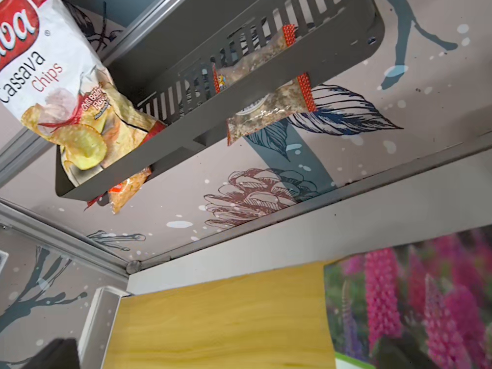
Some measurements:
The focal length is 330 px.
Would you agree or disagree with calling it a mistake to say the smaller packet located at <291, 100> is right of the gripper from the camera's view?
Disagree.
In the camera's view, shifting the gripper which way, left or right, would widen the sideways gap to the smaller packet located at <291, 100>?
Left.
